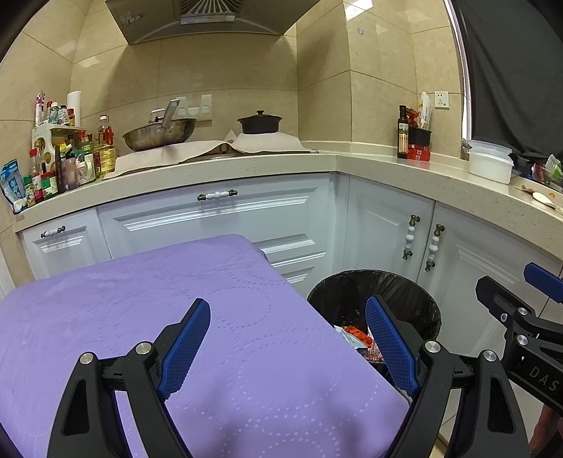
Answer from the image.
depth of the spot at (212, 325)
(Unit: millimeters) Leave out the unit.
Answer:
266
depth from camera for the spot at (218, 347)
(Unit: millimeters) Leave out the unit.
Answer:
233
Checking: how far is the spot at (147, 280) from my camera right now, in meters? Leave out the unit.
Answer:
0.359
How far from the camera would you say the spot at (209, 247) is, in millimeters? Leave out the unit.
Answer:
480
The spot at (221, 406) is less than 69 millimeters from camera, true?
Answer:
No
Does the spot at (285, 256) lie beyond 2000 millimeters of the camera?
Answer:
No
